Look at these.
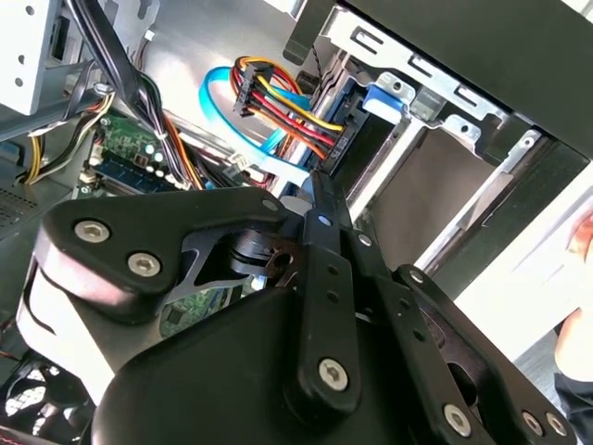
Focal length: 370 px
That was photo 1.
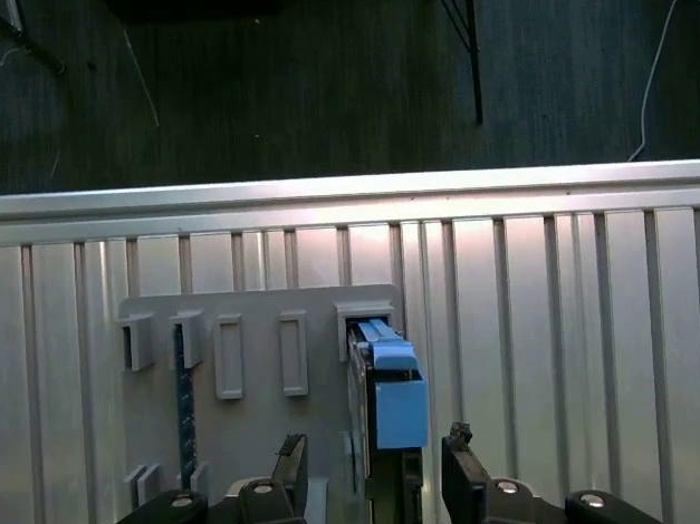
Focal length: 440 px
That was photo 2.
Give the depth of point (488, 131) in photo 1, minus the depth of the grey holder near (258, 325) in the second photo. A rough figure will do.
-17 cm
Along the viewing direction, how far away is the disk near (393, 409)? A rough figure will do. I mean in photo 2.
roughly 17 cm
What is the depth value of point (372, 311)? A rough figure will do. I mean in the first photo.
roughly 9 cm
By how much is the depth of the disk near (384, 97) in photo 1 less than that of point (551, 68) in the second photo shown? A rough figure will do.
103 cm
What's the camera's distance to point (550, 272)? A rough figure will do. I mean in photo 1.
roughly 38 cm
